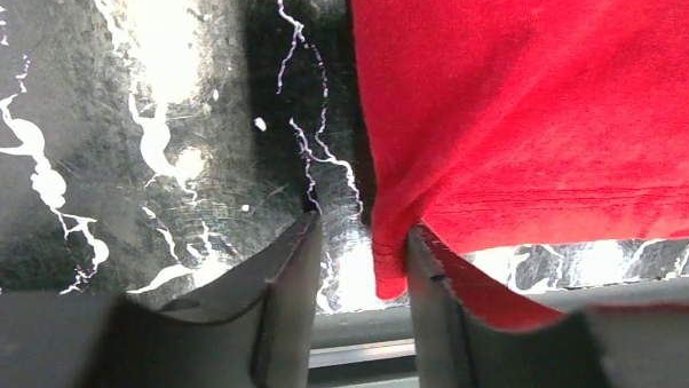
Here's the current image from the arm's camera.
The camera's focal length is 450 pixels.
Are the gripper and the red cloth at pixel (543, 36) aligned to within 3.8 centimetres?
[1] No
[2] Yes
1
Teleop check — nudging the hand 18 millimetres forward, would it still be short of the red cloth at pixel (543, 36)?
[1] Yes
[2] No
1
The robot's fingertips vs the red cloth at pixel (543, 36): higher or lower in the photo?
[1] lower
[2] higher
1
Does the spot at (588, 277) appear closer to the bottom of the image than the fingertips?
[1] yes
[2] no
1
